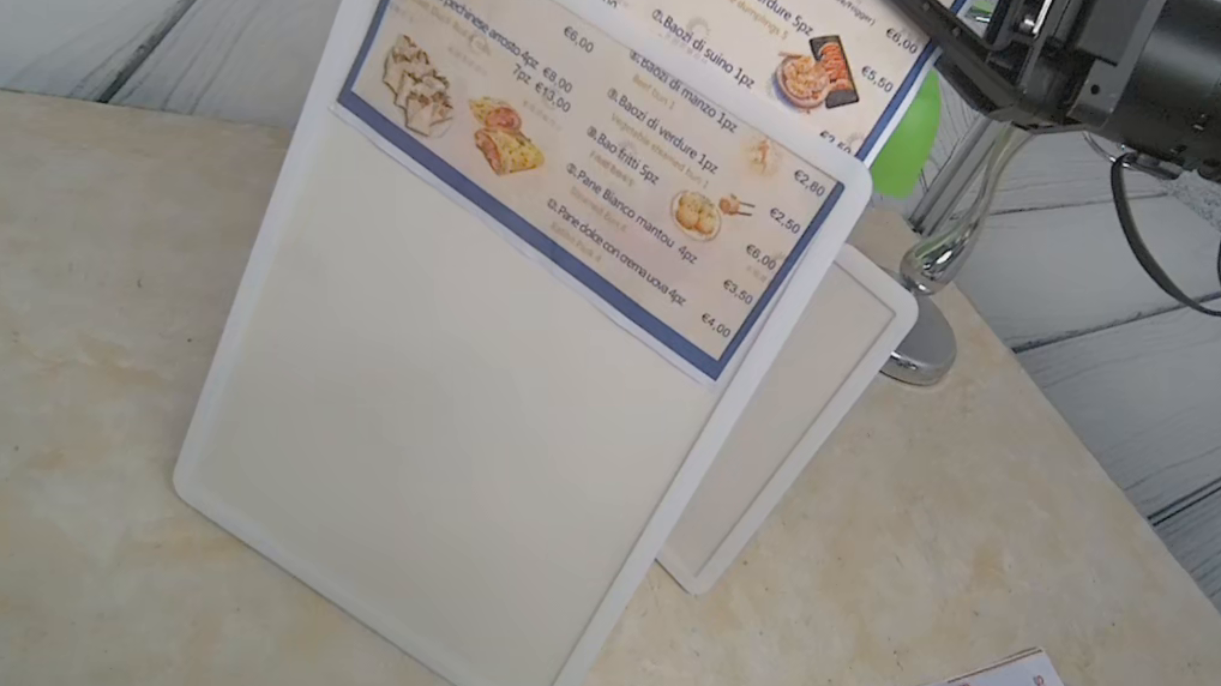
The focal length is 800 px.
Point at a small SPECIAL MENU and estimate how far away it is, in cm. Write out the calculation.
Location: (661, 200)
Opposite edges: (377, 13), (779, 283)
Apparent size = sqrt((779 - 377)**2 + (283 - 13)**2) = 484 px
Actual size ~ 19.2 cm
Distance = focal length * actual size / apparent size = 800 * 19.2 / 484 = 31.7 cm
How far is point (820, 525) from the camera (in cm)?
57.7
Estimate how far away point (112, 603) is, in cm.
34.9
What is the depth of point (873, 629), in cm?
53.1
